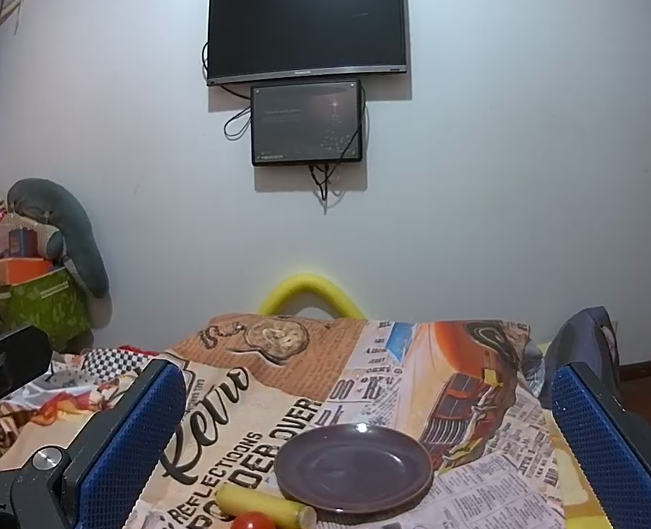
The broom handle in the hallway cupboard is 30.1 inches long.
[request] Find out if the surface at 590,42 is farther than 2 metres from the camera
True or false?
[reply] false
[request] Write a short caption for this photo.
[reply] A robot gripper reaches toward a table with a printed cloth, set against a plain pale wall.
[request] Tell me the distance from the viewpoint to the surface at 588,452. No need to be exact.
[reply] ~0.09 metres
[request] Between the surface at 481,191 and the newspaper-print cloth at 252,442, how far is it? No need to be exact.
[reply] ~1.26 metres
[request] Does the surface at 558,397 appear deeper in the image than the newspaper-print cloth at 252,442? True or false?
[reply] false
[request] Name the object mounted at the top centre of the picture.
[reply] a flat-screen TV
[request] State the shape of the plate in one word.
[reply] round
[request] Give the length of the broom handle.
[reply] 30.1 inches
